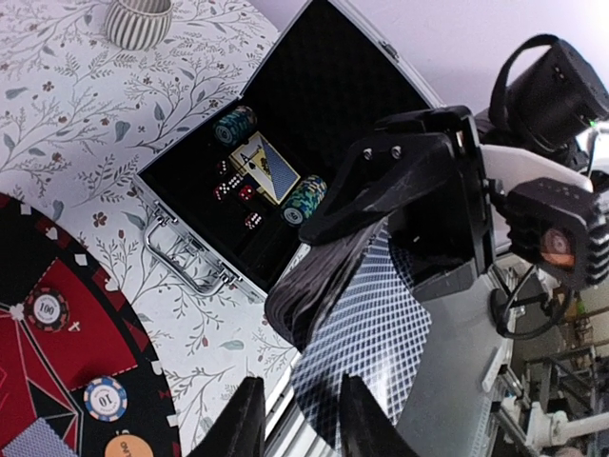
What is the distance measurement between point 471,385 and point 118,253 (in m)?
0.709

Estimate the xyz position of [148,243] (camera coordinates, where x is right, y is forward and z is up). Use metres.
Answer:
(-0.163, 0.320, -0.020)

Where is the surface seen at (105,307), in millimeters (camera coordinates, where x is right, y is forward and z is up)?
(-195, 274, -83)

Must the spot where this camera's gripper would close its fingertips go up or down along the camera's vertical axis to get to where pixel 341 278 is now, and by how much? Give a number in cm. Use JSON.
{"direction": "up", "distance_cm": 3.3}

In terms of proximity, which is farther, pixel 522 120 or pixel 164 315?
pixel 164 315

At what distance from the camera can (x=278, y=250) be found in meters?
0.412

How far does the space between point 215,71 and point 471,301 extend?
0.731m

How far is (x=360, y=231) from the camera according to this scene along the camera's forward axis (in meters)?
0.135

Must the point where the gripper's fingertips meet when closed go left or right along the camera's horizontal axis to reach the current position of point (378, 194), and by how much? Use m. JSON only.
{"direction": "right", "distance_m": 0.032}

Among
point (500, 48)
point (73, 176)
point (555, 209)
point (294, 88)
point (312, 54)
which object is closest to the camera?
point (555, 209)

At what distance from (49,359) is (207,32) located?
55.0 cm

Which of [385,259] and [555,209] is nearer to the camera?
[555,209]

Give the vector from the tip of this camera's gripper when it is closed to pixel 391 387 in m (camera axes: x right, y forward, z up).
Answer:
(0.031, 0.009, -0.006)

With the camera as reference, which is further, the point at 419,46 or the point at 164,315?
the point at 419,46

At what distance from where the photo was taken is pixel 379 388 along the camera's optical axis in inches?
3.95

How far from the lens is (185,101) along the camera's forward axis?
0.420 meters

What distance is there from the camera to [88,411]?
0.737ft

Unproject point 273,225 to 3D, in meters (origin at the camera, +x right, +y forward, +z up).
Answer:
(-0.037, 0.423, -0.001)

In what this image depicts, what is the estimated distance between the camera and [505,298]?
79.6cm

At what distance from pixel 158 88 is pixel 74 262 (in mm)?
266

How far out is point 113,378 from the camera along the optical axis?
0.831 feet

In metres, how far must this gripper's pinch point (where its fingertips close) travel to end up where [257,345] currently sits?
0.285

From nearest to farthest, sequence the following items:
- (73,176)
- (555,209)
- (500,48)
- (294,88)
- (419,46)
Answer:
(555,209), (73,176), (294,88), (500,48), (419,46)

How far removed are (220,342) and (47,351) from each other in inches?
7.34

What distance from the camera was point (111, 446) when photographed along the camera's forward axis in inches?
8.71

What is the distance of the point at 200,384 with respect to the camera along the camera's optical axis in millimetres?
303

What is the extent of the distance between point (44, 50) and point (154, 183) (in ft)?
0.913
